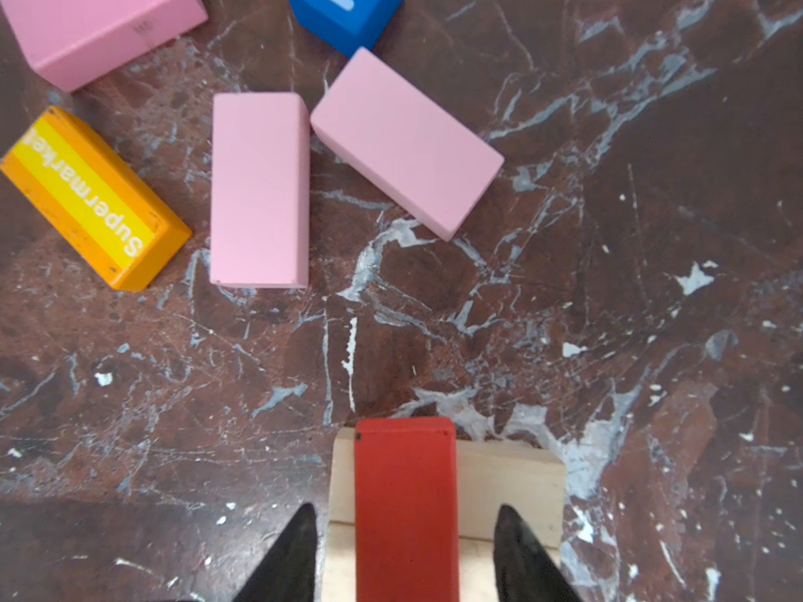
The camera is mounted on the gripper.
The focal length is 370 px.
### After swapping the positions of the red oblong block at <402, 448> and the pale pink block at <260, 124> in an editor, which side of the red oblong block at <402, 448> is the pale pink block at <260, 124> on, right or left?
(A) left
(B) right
B

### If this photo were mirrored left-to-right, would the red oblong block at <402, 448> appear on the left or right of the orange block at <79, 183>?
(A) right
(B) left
B

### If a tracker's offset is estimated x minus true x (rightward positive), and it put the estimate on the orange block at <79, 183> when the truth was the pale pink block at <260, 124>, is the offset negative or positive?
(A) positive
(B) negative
B

